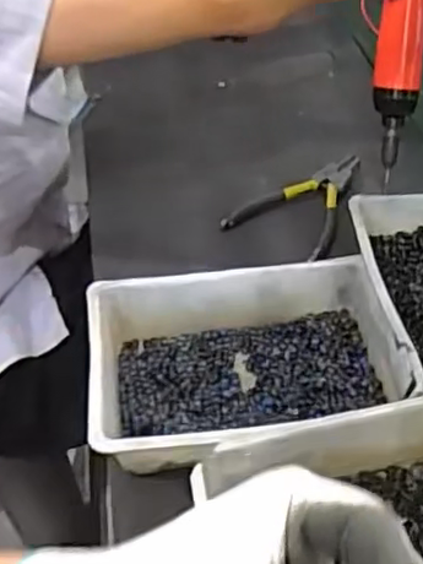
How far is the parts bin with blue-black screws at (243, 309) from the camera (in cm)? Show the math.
Endpoints: (89, 381), (406, 349)
Actual span ≈ 21.4 cm
Span in pixels = √((406 − 89)² + (381 − 349)²) = 319 px
Focal length ≈ 740 px
Depth = focal length × actual span / span in pixels = 740 × 21.4 / 319 = 49.6 cm
